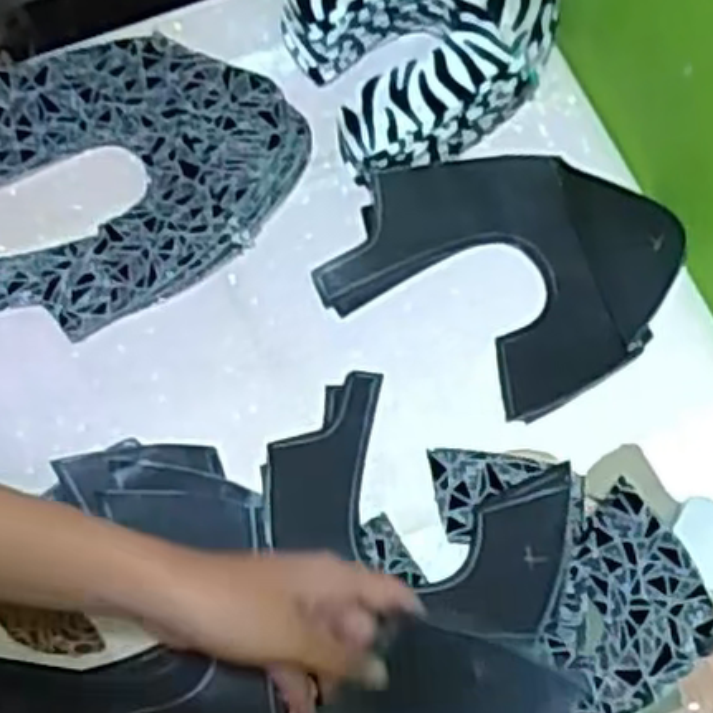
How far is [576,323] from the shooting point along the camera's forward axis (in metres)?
0.712

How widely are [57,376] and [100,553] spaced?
0.828ft

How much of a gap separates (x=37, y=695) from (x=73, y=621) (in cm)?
4.7

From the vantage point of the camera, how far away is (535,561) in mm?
624

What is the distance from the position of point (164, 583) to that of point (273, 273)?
297 millimetres

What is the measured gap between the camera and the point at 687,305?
0.718 metres

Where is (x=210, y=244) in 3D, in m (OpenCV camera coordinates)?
(-0.095, -0.072, 0.707)

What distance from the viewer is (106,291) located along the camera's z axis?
0.706 metres

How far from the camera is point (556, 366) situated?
2.290 ft

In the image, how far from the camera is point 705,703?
1.926ft

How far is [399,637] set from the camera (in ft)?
1.672

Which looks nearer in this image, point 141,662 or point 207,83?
point 141,662

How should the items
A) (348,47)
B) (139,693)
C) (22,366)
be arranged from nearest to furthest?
(139,693), (22,366), (348,47)

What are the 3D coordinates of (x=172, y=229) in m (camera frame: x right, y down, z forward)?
(-0.119, -0.082, 0.709)

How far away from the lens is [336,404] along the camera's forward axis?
0.688 meters

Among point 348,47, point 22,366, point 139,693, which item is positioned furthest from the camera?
point 348,47

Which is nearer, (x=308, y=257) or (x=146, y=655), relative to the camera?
(x=146, y=655)

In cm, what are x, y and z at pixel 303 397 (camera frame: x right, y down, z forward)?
(-3.4, 2.7, 69.1)

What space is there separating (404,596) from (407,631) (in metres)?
0.017

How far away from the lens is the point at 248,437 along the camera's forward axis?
2.224ft

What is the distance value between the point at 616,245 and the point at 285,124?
23.4 cm

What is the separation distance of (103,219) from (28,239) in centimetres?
5.2

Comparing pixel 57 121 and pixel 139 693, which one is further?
pixel 57 121
